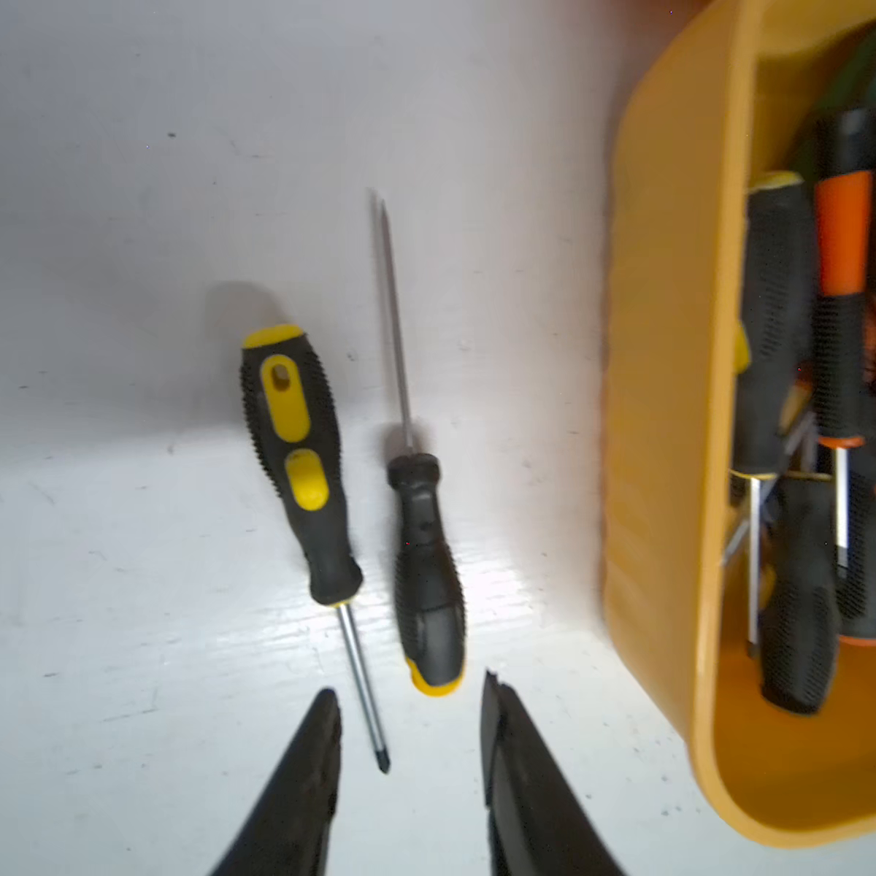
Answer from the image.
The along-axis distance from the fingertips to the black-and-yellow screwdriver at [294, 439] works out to 58 millimetres.
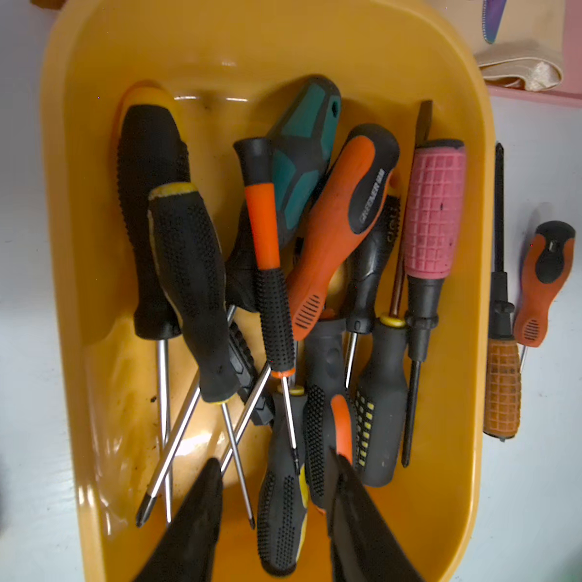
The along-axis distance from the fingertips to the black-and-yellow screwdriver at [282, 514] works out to 29 millimetres.
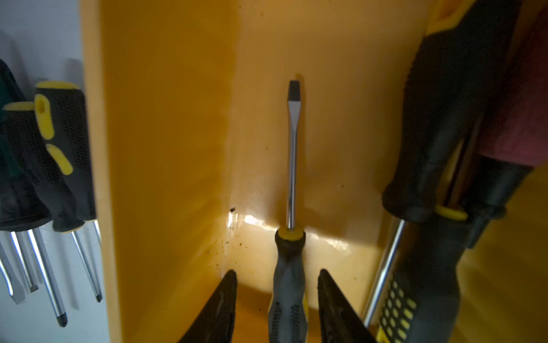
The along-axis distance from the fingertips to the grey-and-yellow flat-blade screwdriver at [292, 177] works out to 32 millimetres.
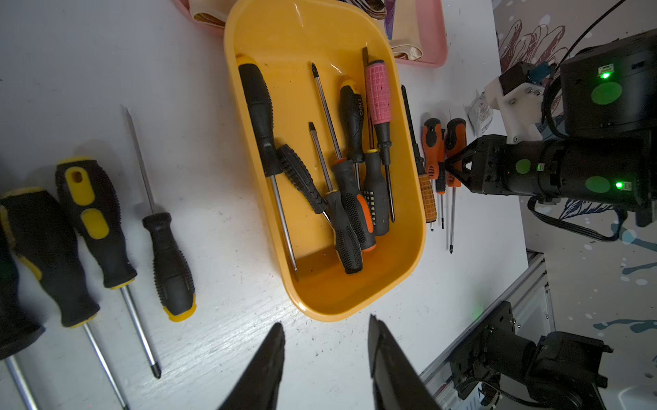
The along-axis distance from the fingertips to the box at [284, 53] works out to 204 millimetres.
